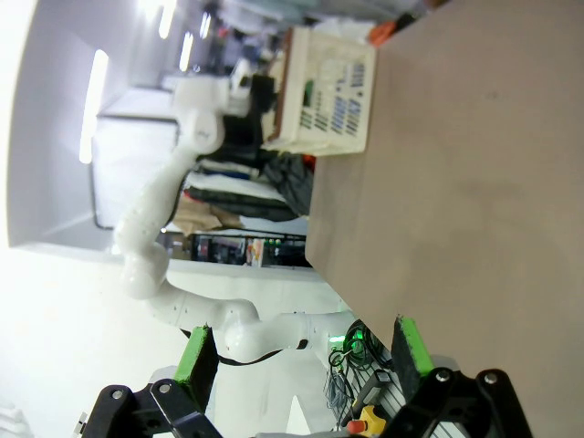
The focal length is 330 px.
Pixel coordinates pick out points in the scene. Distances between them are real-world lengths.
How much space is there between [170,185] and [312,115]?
0.370 meters

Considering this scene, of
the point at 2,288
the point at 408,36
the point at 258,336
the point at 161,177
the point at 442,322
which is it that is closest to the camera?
the point at 442,322

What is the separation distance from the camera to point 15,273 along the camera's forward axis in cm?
145.0

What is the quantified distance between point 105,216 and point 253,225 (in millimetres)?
1034

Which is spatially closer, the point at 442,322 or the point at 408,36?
the point at 442,322

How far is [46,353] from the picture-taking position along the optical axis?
1570mm

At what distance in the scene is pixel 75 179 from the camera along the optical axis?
1.968m

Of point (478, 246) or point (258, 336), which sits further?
point (258, 336)

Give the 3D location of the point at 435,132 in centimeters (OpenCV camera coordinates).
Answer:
(22.2, -14.6, 47.6)

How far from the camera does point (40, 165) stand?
165.9 cm

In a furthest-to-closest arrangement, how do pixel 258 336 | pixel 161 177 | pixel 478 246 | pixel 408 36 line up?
pixel 258 336 → pixel 161 177 → pixel 408 36 → pixel 478 246

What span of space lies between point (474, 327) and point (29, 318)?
215.0 cm

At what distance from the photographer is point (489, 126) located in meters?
0.360

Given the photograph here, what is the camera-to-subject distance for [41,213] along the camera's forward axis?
5.644 ft

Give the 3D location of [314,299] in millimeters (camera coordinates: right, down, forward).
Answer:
(130, 422, 1937)

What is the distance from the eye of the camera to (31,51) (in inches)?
53.61

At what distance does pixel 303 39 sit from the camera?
0.641 m

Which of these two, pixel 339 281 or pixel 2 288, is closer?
pixel 339 281

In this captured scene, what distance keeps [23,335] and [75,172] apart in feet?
3.741

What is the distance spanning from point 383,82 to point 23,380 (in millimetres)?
2578

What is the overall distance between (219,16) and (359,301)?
2.406 meters

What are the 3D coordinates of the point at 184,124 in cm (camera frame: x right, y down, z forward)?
(-24.9, -23.9, 73.4)

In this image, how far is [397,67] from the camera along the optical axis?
595 mm
